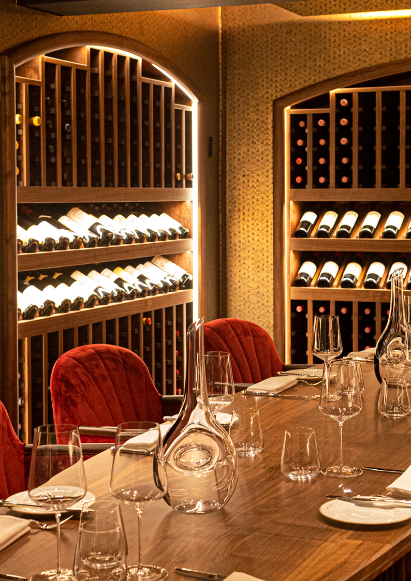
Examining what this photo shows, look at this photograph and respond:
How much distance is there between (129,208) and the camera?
5.58 meters

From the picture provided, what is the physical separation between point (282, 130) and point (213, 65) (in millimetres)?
658

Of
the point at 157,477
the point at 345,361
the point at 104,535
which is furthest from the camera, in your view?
the point at 345,361

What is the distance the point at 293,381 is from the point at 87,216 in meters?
1.72

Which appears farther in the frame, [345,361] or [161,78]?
[161,78]

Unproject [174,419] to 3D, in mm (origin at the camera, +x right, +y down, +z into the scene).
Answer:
(-72, 301, 2251)

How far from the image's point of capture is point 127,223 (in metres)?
5.38

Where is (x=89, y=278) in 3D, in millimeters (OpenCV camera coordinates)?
(-604, -61, 5051)

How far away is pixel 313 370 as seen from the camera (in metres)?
4.09

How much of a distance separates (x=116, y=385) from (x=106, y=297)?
1.32 m

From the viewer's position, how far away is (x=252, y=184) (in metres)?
6.46

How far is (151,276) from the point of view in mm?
5650

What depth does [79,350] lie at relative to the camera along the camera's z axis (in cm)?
373

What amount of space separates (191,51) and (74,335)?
220 cm

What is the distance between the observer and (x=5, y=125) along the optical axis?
4.33 metres

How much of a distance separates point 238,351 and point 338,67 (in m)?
2.42

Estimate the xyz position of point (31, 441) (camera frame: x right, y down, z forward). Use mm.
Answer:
(-848, 733, 4689)

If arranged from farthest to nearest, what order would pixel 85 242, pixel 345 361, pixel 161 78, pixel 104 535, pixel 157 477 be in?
pixel 161 78 → pixel 85 242 → pixel 345 361 → pixel 157 477 → pixel 104 535

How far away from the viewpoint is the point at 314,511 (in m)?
2.10

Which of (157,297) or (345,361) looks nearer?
(345,361)

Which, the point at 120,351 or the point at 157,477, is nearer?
the point at 157,477

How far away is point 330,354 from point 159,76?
10.2 ft

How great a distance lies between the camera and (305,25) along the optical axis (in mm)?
6173
